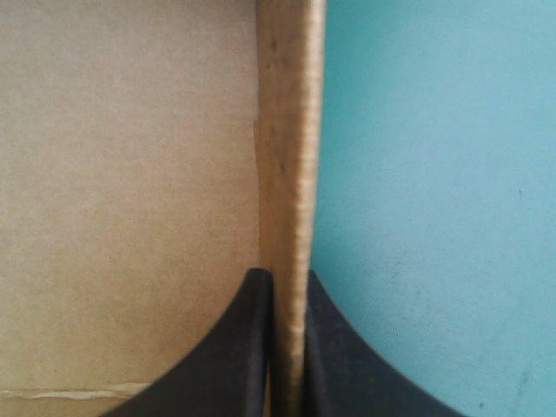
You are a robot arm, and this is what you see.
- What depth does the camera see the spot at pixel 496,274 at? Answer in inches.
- 13.7 in
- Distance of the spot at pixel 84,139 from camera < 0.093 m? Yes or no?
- No
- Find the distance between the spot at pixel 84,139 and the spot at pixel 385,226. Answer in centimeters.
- 26.2 cm
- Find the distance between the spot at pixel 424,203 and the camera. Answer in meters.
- 0.376 m
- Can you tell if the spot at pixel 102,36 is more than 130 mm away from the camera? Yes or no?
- Yes
